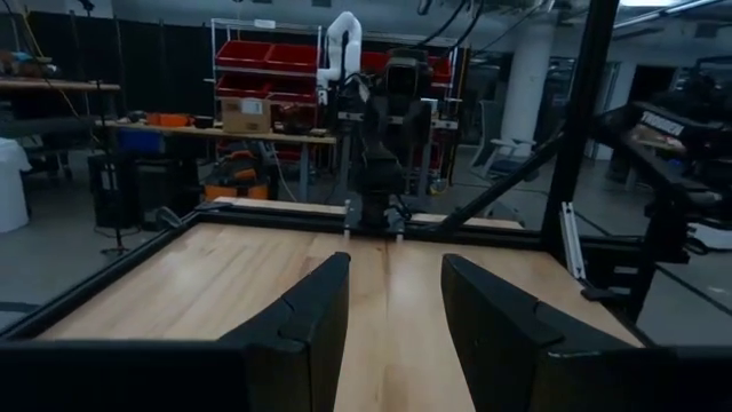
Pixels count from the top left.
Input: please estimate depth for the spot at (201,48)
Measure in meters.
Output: 4.18
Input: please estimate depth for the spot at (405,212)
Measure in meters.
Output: 0.81
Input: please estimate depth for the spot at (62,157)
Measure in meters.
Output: 3.74
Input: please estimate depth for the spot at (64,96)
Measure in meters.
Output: 3.39
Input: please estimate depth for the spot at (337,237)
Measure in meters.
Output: 0.75
